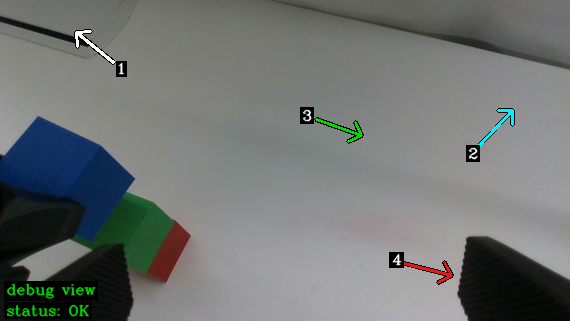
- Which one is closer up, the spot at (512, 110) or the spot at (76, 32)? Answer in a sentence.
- The spot at (512, 110) is nearer.
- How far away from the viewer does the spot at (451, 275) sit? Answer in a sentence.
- The spot at (451, 275) sits about 372 mm away.
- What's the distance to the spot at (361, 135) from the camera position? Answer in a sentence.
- I'd say 446 mm.
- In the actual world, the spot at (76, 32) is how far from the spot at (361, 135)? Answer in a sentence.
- It comes to 412 mm.
